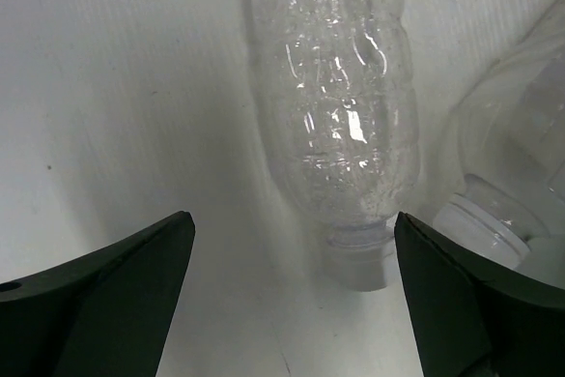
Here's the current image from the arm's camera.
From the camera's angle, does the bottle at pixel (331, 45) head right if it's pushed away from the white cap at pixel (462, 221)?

No.

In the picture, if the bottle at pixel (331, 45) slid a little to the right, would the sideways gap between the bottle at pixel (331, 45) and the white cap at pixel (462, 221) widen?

No.

